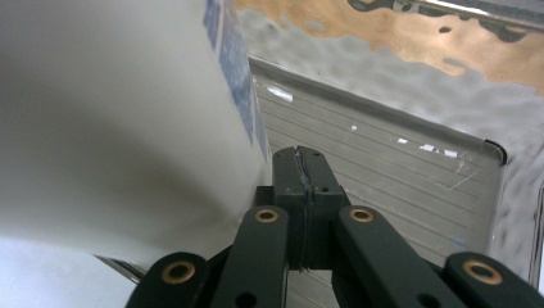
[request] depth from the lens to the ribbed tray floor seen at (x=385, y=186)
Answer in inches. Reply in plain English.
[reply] The ribbed tray floor seen at (x=385, y=186) has a depth from the camera of 6.5 inches.
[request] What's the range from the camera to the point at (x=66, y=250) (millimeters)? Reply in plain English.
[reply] The distance between the lens and the point at (x=66, y=250) is 160 millimeters.
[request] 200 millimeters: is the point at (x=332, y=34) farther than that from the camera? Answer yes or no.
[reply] No.
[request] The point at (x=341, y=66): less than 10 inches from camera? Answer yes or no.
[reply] Yes.
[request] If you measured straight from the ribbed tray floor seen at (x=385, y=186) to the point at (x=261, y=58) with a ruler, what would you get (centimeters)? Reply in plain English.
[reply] From the ribbed tray floor seen at (x=385, y=186) to the point at (x=261, y=58) it is 12.7 centimeters.
